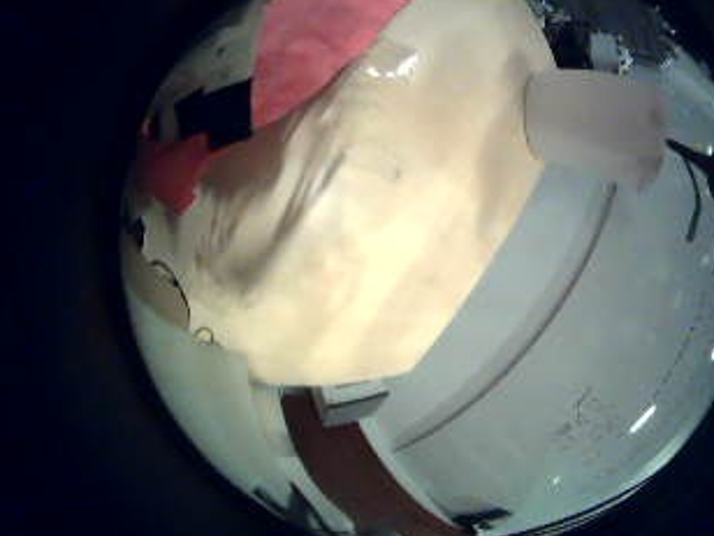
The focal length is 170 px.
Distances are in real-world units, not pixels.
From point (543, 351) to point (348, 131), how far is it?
84.8 cm

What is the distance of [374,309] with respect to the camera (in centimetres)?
23.4

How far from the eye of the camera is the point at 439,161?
0.458 ft

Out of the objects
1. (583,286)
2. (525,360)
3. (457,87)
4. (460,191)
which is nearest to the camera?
(457,87)

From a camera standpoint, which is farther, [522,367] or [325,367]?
[522,367]

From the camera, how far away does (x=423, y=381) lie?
0.888 metres

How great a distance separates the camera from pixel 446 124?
0.383ft

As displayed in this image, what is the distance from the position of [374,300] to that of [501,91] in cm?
31.7

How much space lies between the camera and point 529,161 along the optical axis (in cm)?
15.2

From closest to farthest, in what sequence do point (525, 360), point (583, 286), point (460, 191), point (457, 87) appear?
1. point (457, 87)
2. point (460, 191)
3. point (583, 286)
4. point (525, 360)

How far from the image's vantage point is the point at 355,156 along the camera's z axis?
128 mm

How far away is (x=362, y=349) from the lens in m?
0.279

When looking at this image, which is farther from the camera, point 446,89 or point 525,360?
point 525,360

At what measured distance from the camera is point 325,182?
0.446ft

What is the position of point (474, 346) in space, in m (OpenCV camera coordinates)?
(0.489, 0.390, 0.646)

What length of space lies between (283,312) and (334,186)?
0.459 feet

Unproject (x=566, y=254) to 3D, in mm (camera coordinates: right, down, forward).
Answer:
(733, -14, 314)

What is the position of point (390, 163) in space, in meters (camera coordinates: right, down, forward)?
(0.023, -0.091, 0.136)

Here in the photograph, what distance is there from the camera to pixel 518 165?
0.507 feet

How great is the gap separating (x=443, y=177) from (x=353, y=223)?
10.7 cm

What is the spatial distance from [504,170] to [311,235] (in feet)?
0.854

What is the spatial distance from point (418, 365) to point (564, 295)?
84.4 centimetres

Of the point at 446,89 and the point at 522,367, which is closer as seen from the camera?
the point at 446,89
